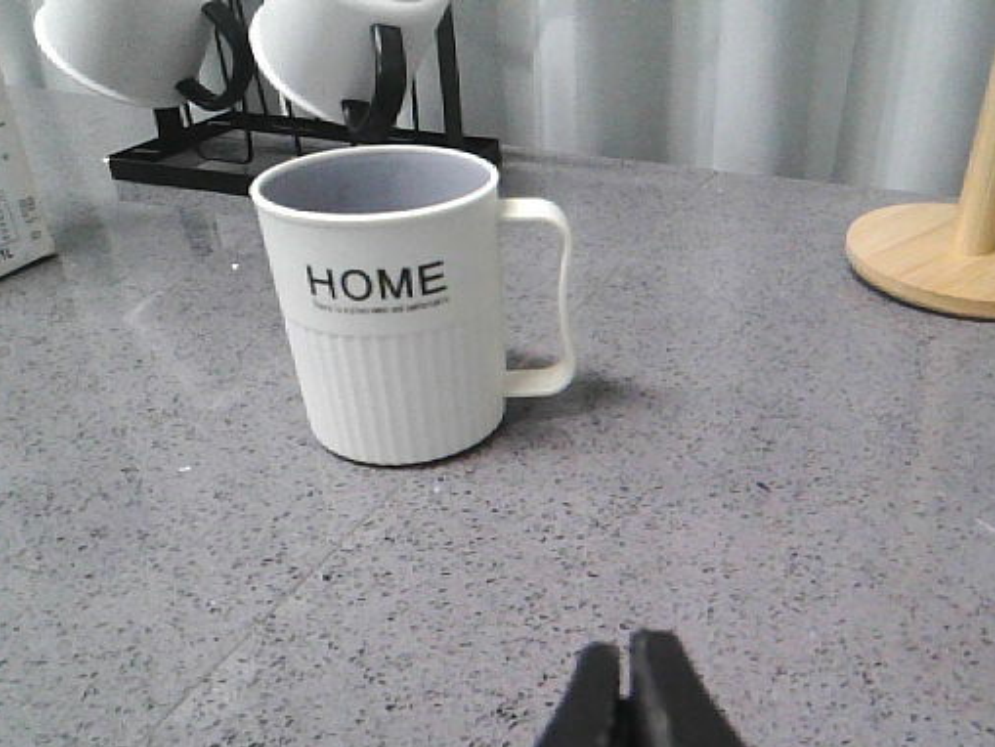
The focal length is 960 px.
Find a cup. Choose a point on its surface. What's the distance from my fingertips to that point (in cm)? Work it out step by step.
Where the fingertips would meet: at (638, 710), depth ~ 11.7 cm
Cup: at (378, 233), depth ~ 30.0 cm
Forward = object depth - fingertip depth = 30.0 - 11.7 = 18.3 cm
Right of the fingertips ~ -7.6 cm
Down from the fingertips ~ -9.8 cm
Straight-line distance = sqrt(forward**2 + right**2 + down**2) = sqrt(18.3**2 + (-7.6)**2 + (-9.8)**2) = 22.1 cm
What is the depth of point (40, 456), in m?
0.36
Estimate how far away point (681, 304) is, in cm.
48.1
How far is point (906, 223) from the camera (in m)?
0.54
